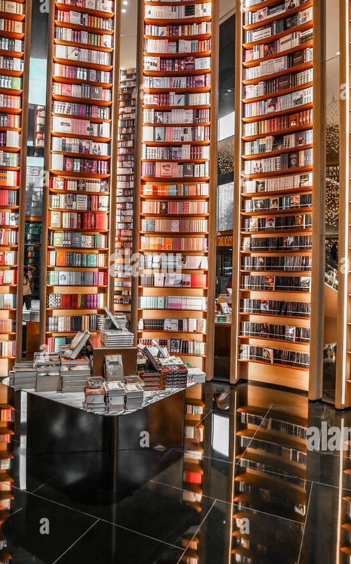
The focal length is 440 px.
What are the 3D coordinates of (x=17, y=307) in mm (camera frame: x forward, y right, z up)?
(5547, -2041, -332)

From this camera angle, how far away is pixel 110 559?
217 centimetres

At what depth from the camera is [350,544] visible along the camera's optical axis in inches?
96.4

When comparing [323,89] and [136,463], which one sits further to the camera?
[323,89]

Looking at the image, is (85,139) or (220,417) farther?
(85,139)

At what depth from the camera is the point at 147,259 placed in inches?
249

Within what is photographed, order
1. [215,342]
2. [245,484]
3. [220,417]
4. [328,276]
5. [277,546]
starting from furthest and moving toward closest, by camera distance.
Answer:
[215,342] → [328,276] → [220,417] → [245,484] → [277,546]

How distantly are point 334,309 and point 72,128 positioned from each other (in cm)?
409

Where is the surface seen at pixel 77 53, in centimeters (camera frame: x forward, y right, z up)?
(592, -132, 304)

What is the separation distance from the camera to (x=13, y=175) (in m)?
5.85

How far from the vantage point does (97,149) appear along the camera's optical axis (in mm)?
6061

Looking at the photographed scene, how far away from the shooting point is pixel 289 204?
5713mm

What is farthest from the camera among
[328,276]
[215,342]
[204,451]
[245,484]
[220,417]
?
[215,342]

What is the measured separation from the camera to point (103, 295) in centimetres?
621

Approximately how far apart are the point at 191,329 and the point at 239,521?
3597 mm

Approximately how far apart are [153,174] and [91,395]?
393 centimetres

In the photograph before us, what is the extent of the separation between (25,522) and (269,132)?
16.9ft

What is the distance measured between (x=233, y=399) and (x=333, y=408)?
112 centimetres

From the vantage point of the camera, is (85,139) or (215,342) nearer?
(85,139)

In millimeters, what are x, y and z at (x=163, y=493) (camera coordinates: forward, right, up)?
(2927, -87, -1427)

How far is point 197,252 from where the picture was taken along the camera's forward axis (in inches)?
244

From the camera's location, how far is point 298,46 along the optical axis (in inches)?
218

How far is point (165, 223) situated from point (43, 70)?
16.7 feet
